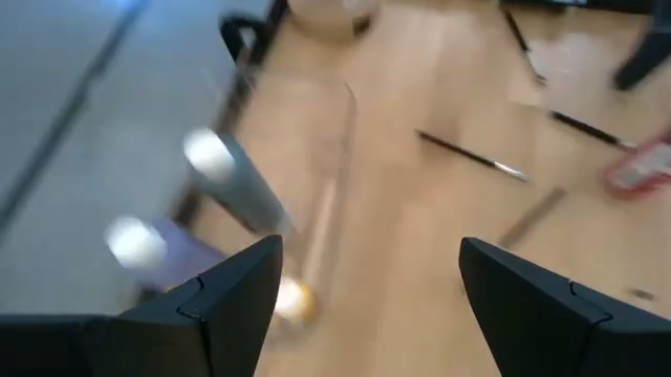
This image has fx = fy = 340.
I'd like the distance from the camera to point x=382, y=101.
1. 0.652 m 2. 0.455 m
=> 2. 0.455 m
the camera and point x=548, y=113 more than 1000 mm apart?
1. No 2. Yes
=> 1. No
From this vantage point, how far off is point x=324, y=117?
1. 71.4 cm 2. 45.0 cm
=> 2. 45.0 cm
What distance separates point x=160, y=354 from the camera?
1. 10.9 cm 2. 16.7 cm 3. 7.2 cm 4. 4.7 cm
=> 4. 4.7 cm
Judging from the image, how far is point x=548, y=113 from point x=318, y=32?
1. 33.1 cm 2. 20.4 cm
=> 1. 33.1 cm
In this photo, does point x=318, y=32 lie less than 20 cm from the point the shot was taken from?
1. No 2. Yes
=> 1. No
